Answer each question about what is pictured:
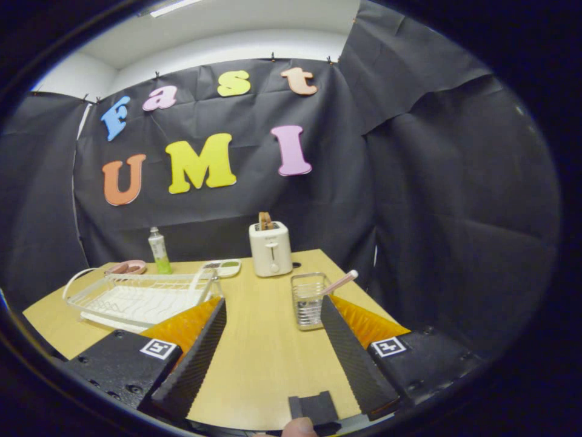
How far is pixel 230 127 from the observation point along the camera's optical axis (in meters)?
0.83

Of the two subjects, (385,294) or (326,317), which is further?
(385,294)

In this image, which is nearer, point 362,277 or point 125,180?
point 125,180

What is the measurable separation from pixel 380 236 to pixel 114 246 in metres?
1.45

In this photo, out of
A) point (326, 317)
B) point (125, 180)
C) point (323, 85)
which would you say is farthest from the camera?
point (323, 85)

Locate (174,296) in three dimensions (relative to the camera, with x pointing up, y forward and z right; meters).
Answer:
(-0.239, 0.413, -0.308)

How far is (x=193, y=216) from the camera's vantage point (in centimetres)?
82.7

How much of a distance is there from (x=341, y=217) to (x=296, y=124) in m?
0.59

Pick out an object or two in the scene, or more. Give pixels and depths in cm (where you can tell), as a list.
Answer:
- pink-handled spoon (340, 282): 28.3 cm
- clear basket (309, 300)

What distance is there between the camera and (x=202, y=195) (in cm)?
83.1

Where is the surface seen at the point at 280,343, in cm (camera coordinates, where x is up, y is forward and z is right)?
(-23.7, 26.1, -1.3)

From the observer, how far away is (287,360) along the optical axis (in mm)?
214

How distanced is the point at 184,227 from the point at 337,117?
3.354 ft

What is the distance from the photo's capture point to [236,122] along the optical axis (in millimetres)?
833

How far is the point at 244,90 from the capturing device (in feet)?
2.69

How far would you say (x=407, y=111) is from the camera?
0.55 m

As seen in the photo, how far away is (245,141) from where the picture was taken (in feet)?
2.79

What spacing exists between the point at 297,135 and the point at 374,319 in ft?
3.16
